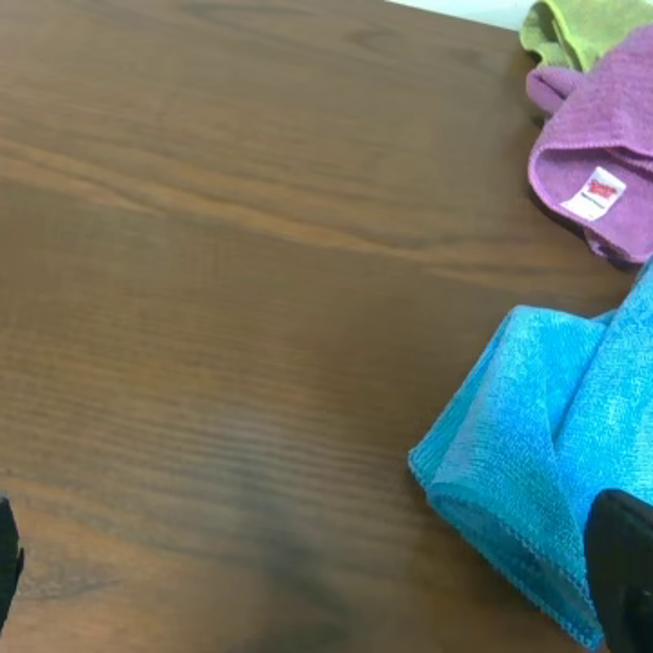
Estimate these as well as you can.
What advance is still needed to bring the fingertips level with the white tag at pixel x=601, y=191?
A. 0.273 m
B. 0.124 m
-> A
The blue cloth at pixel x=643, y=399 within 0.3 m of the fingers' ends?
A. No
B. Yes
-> B
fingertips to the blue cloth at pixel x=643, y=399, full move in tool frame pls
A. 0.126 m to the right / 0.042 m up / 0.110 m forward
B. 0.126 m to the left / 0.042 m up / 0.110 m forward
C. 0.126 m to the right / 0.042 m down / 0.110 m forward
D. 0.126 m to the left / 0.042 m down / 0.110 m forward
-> C
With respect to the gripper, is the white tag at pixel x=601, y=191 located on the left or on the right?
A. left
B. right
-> B
